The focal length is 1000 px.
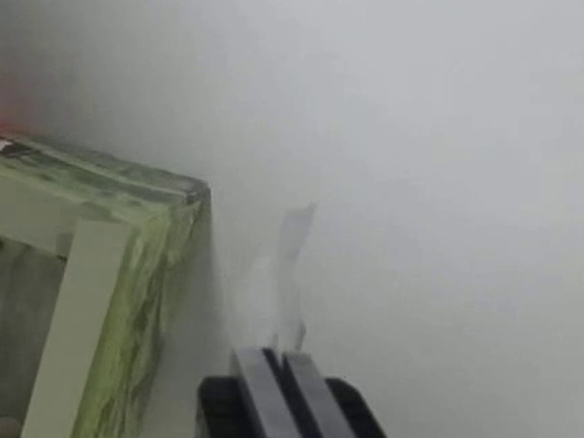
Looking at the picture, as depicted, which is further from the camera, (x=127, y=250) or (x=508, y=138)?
(x=508, y=138)

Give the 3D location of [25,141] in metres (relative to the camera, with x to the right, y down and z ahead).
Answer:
(-0.108, -0.032, 0.399)

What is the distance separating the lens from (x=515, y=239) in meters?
0.429

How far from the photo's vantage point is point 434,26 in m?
0.420

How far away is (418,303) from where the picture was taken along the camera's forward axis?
1.435ft

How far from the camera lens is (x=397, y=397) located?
1.458ft

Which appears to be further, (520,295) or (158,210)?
(520,295)

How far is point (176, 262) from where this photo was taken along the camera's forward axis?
1.345 feet

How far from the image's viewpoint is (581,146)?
42.1 centimetres

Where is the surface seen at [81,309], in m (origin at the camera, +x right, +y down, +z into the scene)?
(-0.069, 0.029, 0.320)

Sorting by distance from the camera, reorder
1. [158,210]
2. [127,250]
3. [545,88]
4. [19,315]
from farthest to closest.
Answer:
1. [545,88]
2. [19,315]
3. [158,210]
4. [127,250]

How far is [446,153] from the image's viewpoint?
0.427 metres

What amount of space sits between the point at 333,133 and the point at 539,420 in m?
0.148

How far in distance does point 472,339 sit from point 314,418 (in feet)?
0.993

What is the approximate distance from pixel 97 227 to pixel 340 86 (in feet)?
0.490

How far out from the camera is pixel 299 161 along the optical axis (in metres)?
0.434

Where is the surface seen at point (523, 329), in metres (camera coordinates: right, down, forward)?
(0.093, 0.046, 0.434)

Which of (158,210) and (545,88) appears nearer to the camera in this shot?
(158,210)

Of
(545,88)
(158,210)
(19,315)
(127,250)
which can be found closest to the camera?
(127,250)

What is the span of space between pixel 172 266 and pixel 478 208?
0.126 metres

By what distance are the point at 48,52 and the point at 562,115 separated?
0.701ft

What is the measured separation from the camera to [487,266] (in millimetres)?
432

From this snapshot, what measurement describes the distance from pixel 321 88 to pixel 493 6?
0.071m
